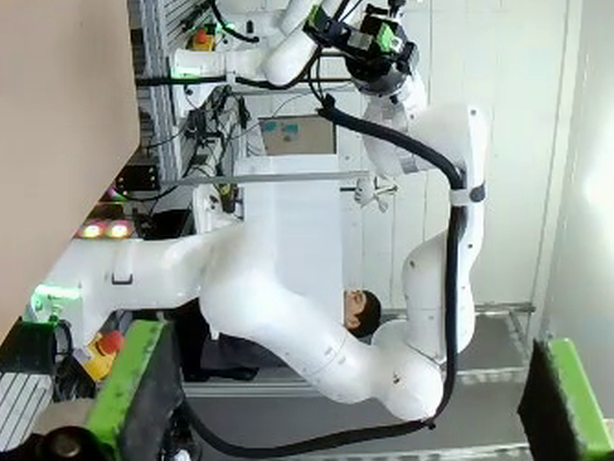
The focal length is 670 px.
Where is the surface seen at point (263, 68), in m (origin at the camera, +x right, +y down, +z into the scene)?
(-0.128, -0.473, 1.917)

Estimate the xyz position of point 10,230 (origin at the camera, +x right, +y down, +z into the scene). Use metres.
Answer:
(-0.325, 0.004, 0.684)

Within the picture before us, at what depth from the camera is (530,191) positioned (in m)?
3.81

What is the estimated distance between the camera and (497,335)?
157.51 inches

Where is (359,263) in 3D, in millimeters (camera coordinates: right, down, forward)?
(292, 187, 3729)

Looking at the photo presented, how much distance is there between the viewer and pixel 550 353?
0.412 ft

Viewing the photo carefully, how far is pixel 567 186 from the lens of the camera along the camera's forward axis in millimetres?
3661

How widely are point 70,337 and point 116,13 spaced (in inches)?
20.93

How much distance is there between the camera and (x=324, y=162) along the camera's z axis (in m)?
2.25

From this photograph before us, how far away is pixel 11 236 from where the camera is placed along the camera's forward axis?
69.0 cm

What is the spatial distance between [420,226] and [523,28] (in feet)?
4.02

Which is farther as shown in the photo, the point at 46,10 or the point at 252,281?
the point at 252,281

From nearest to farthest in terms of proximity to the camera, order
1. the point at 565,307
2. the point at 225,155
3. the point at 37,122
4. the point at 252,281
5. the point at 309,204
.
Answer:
1. the point at 37,122
2. the point at 252,281
3. the point at 309,204
4. the point at 225,155
5. the point at 565,307

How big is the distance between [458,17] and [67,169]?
295.1cm

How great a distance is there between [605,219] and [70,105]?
9.791ft

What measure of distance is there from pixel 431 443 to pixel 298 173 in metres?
1.93

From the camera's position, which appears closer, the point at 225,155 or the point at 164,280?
the point at 164,280

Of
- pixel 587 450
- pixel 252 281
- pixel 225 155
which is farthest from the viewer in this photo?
pixel 225 155

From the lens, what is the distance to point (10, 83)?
0.68 meters

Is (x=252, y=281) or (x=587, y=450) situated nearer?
(x=587, y=450)

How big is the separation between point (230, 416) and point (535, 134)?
2.31 m

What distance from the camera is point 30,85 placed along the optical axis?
2.393 ft

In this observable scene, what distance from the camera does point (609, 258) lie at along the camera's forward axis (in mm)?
3165
